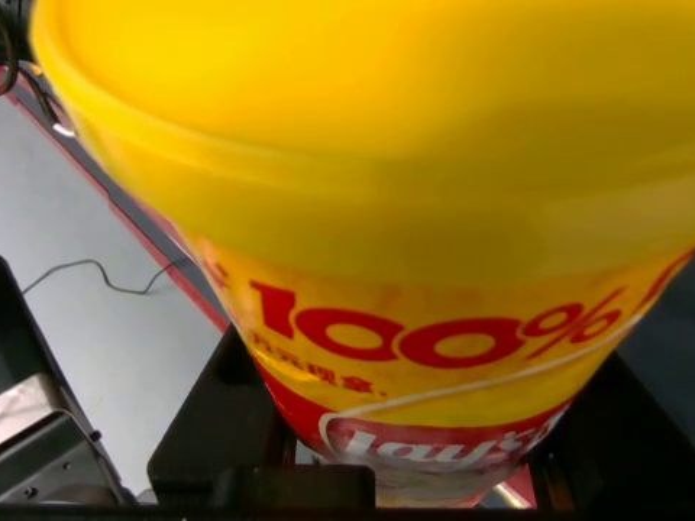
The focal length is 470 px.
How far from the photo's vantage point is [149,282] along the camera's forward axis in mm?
1549

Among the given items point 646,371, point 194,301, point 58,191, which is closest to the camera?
point 646,371

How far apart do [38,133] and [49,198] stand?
1.299 ft

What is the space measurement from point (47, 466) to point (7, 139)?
2118 millimetres

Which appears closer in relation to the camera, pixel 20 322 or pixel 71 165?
pixel 20 322

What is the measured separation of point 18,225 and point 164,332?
0.823 m

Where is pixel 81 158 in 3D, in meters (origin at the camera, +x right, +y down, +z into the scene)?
(-1.013, -0.390, 1.836)

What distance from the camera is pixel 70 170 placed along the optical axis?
190.2 cm

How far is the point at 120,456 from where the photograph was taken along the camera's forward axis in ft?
4.210

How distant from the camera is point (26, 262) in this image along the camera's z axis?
5.554 feet

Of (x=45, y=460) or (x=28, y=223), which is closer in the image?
(x=45, y=460)

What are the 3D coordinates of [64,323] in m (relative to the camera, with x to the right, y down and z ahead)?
(-0.904, 0.202, 1.538)

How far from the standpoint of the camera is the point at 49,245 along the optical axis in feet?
5.634

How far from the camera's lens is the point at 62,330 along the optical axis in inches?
60.07

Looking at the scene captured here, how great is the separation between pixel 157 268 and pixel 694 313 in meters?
1.531

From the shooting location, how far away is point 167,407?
4.373ft

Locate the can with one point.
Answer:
[406, 217]

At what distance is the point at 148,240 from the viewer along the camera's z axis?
5.141 ft
